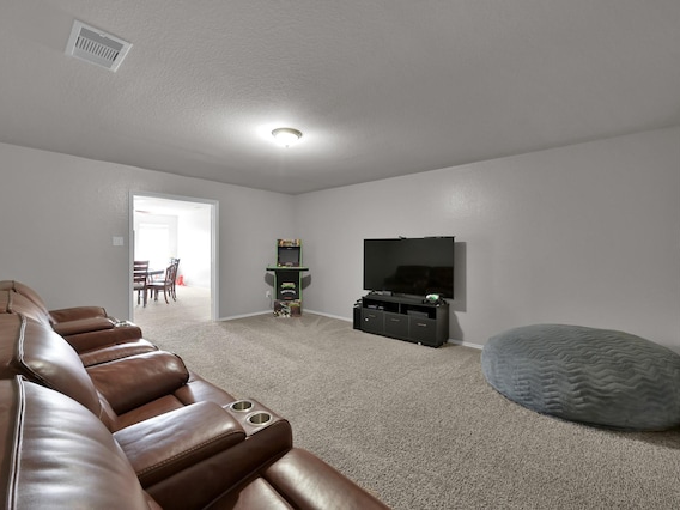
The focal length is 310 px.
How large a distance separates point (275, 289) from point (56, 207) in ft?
11.7

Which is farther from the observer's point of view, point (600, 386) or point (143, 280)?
point (143, 280)

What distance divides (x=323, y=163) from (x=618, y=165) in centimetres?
327

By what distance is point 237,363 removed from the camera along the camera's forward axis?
3.47 meters

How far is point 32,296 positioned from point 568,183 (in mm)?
5188

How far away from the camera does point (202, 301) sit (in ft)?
25.2

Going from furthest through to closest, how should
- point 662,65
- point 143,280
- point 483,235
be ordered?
point 143,280, point 483,235, point 662,65

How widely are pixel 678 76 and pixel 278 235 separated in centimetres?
564

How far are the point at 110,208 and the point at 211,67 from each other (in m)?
3.29

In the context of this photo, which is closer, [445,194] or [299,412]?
[299,412]

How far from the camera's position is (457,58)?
2.03m

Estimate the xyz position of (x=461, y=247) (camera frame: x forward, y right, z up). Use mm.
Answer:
(4459, 1688, 109)

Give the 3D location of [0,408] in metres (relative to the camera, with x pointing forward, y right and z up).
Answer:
(0.54, -0.61, -0.28)

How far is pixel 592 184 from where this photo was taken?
3.51 meters

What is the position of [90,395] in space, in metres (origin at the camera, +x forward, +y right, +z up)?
(1.00, -0.83, -0.46)

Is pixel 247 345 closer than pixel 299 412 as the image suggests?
No

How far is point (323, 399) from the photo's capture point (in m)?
2.71

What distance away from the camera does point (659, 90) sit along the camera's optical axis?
2.45 m

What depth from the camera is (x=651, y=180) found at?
10.6 feet

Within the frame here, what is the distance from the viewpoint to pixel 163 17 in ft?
5.32

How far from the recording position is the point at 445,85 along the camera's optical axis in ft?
7.71

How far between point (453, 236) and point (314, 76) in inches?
121

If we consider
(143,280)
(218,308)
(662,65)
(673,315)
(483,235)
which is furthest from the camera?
(143,280)
